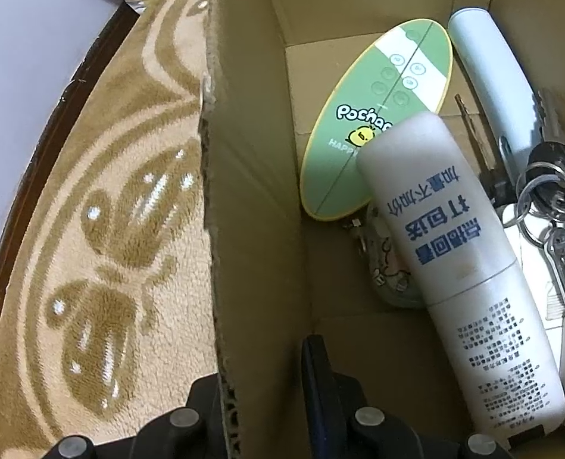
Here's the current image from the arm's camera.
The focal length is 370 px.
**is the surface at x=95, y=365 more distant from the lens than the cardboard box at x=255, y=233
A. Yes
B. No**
A. Yes

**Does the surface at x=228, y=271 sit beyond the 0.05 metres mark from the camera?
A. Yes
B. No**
A. Yes

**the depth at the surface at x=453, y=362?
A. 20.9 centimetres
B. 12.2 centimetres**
B. 12.2 centimetres

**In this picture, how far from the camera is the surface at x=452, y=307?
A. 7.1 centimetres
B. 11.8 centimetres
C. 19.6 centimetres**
B. 11.8 centimetres

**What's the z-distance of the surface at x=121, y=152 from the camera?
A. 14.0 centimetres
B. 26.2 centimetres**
B. 26.2 centimetres

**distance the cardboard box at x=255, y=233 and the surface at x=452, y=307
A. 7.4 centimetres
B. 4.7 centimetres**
A. 7.4 centimetres

